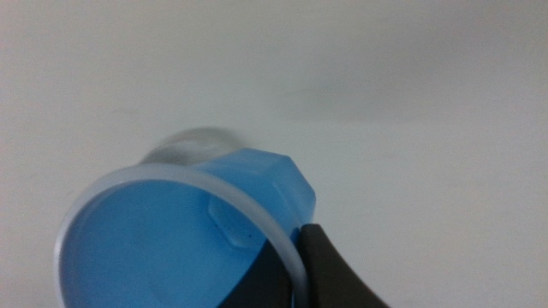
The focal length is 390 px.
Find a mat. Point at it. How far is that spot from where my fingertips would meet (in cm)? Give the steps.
Where the fingertips would meet: at (292, 260), depth ≈ 11.9 cm
Mat: at (193, 146), depth ≈ 23.8 cm
Ahead = object depth - fingertip depth = 23.8 - 11.9 = 11.9 cm
Right of the fingertips ≈ -5.4 cm
Down from the fingertips ≈ -3.8 cm
Total distance = √(ahead² + right² + down²) = √(11.9² + (-5.4)² + (-3.8)²) = 13.6 cm
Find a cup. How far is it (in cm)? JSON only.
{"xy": [185, 235], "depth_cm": 17.9}
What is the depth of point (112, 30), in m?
0.25
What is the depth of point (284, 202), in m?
0.22
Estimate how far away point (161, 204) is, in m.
0.18
